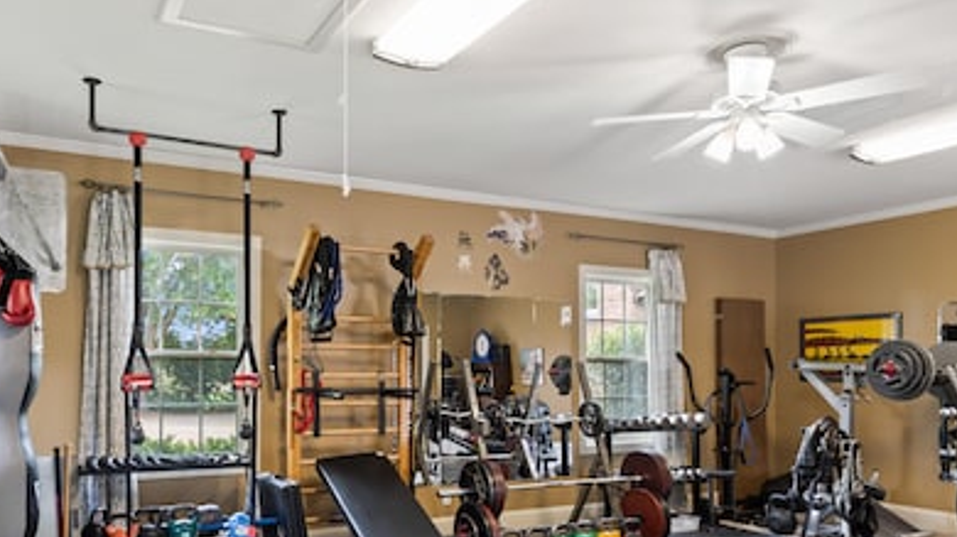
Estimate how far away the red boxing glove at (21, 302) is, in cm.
367.6
